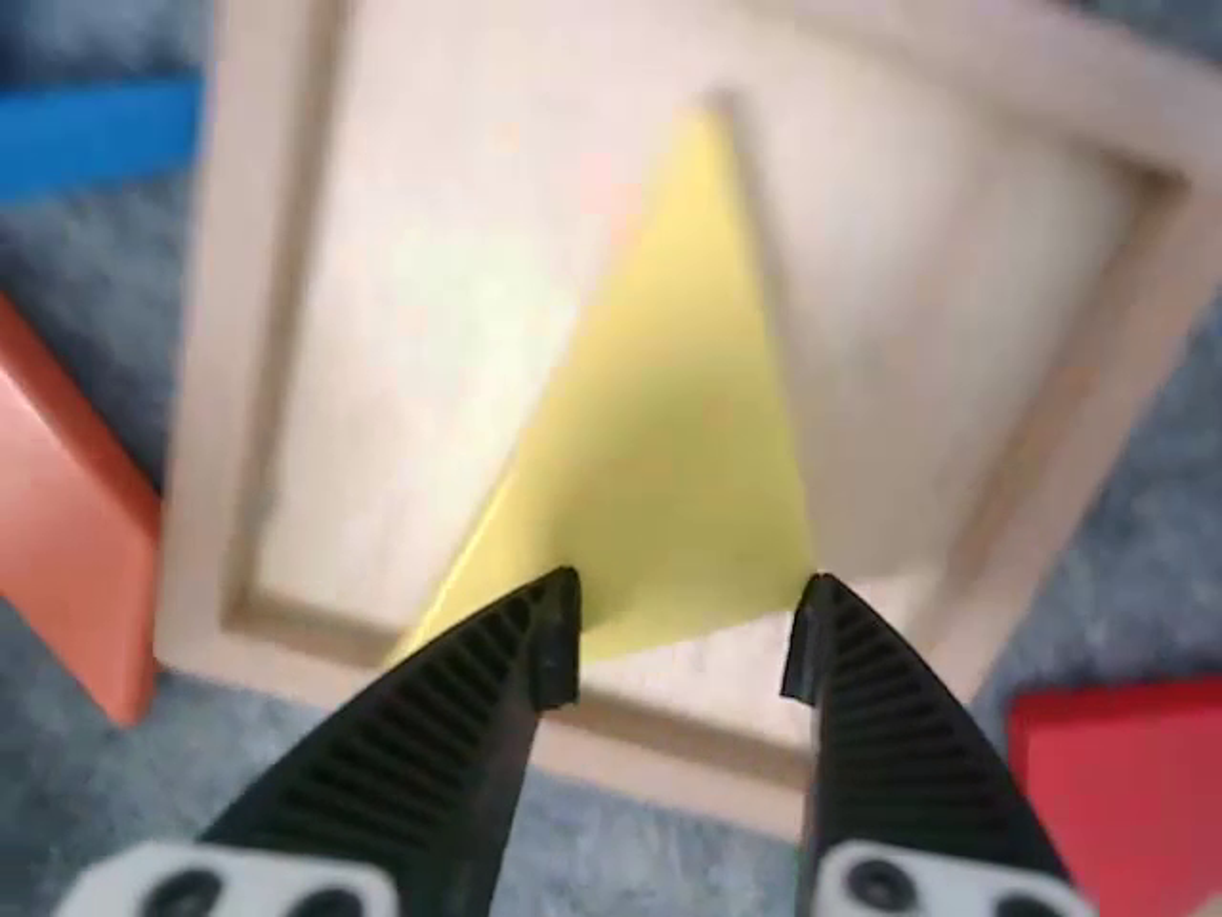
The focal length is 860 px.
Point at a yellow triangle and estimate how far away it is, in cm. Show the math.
Position in the image: (667, 440)
Endpoints: (547, 384), (808, 528)
Apparent span = √((808 − 547)² + (528 − 384)²) = 298 px
True span ≈ 4.3 cm
Depth = focal length × true span / apparent span = 860 × 4.3 / 298 = 12.4 cm
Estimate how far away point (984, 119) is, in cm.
10.3
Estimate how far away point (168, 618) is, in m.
0.127
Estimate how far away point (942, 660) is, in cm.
12.8
